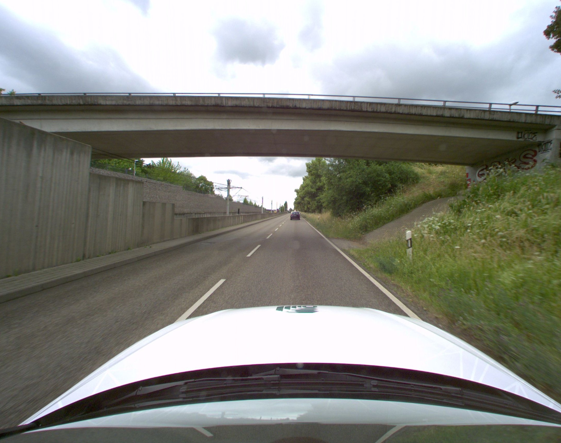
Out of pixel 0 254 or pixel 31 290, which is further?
pixel 0 254

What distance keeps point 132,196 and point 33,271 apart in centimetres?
401

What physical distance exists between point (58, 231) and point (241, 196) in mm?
34354

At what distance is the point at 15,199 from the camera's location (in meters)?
5.75

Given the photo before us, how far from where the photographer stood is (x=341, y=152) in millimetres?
13823

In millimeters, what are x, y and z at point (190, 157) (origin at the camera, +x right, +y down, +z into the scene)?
(-5398, -3839, 15299)

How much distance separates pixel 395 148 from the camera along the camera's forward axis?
1269cm

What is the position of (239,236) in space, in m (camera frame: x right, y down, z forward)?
(-2.49, 0.92, 15.78)

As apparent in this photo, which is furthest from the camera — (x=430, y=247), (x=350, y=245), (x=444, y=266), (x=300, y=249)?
(x=350, y=245)

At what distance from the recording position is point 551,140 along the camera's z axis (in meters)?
9.61

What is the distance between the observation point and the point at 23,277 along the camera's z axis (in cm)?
570

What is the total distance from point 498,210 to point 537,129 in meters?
6.95

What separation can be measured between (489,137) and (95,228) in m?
15.2

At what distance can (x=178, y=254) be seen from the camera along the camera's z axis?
9.57 meters

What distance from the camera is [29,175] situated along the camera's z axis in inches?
236

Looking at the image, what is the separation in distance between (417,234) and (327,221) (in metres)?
16.5

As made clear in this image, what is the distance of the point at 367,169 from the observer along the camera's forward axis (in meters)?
21.5

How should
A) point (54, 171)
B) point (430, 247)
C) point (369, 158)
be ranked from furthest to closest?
1. point (369, 158)
2. point (54, 171)
3. point (430, 247)

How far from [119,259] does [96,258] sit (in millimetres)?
628

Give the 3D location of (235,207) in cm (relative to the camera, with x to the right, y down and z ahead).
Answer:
(-1150, -354, 6616)

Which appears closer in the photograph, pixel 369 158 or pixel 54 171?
pixel 54 171

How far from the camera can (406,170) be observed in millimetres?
19973

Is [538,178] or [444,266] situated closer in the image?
[444,266]
